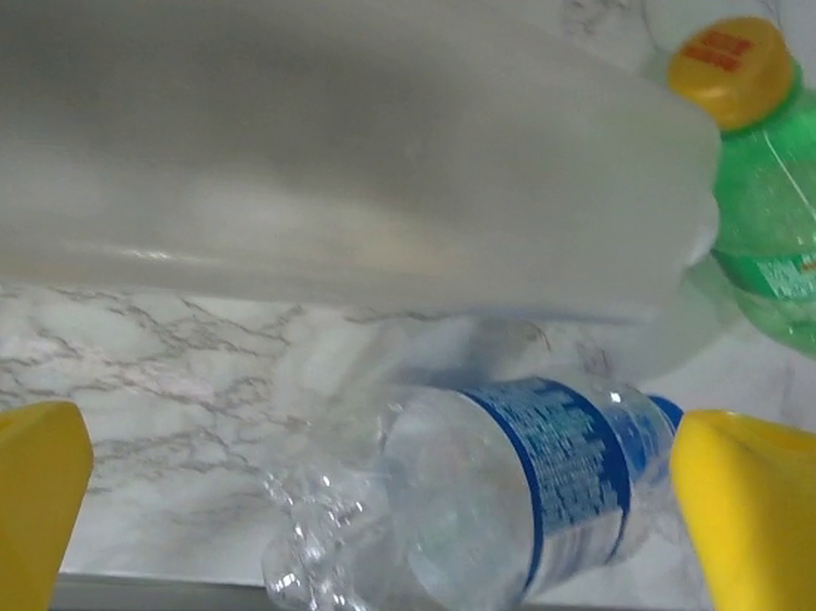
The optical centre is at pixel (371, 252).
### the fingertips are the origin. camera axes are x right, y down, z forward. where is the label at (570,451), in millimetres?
[50, 21, 53]

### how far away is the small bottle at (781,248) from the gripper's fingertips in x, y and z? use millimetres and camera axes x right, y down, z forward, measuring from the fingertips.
[128, -31, 86]

